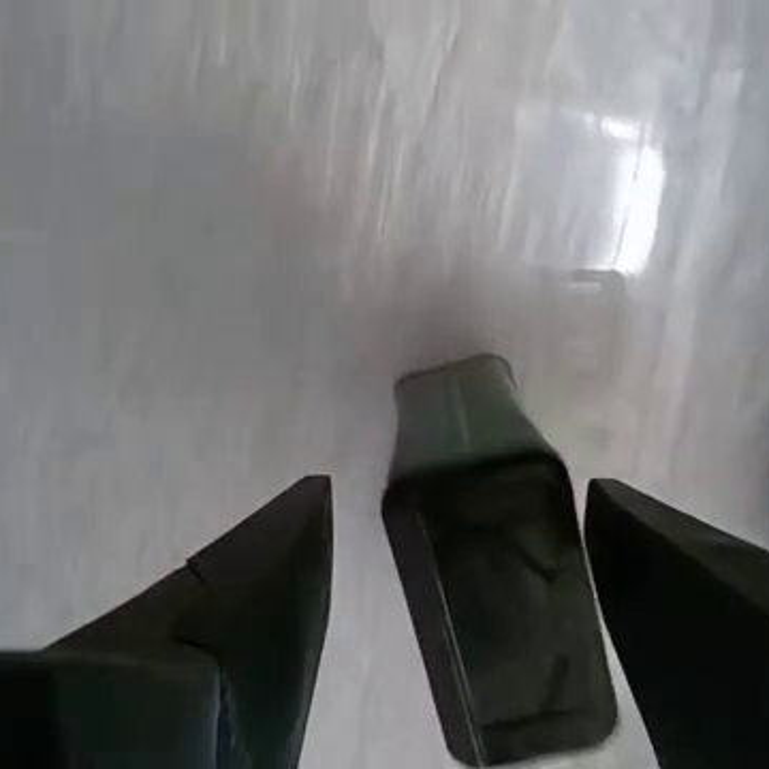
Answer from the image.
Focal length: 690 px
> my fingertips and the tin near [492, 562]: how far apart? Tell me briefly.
About 10 millimetres straight-line.
